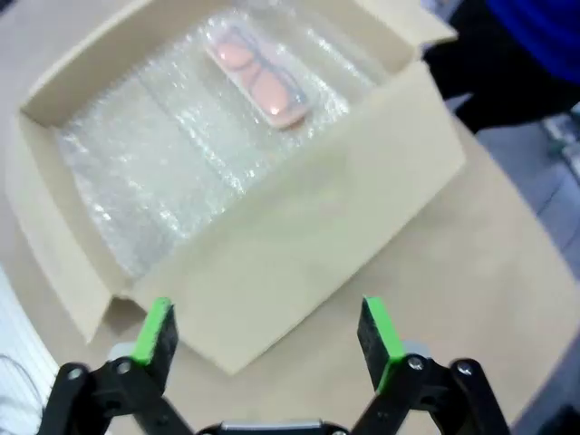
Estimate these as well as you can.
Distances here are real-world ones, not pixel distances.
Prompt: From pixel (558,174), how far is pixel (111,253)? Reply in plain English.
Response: 1.749 meters or so.

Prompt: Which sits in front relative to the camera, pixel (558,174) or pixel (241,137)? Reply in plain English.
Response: It's pixel (241,137).

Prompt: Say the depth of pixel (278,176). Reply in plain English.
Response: It's roughly 0.258 meters from the lens.

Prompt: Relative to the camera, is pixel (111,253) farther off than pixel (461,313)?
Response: No

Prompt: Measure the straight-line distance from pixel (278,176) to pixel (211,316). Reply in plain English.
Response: Close to 0.132 meters.

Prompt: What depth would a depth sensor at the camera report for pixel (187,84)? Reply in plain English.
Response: 0.359 meters.

